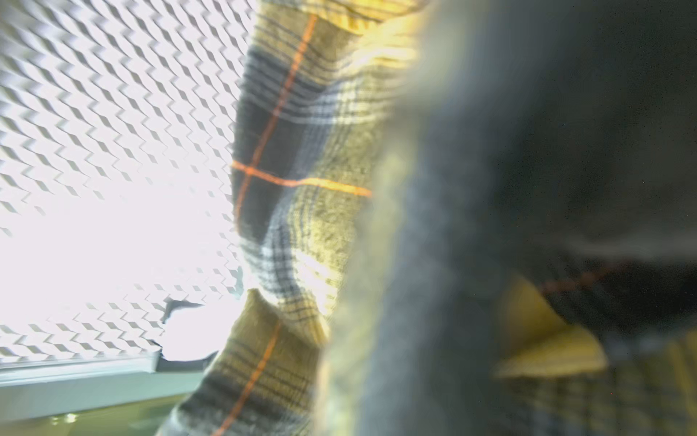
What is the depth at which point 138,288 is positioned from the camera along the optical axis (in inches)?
20.43

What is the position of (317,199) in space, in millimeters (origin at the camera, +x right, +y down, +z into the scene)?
(-10, -6, 62)

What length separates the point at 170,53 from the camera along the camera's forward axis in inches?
18.17

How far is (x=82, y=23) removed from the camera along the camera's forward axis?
409 mm

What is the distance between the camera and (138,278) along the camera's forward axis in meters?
0.513

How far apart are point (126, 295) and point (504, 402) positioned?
27.67 inches

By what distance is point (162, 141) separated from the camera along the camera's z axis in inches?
19.23

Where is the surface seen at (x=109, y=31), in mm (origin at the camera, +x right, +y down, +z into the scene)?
(-433, -311, 423)

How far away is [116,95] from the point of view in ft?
1.471

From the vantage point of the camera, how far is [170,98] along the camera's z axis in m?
0.479

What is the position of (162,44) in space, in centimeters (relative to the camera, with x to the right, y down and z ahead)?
(-36.6, -31.2, 45.4)

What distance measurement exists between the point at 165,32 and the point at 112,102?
0.507ft

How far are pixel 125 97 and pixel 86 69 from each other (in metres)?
0.058

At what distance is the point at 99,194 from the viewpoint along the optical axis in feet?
1.531

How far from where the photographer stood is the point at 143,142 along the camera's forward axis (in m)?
0.478

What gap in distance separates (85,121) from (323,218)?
2.098 ft

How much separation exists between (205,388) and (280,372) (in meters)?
0.019
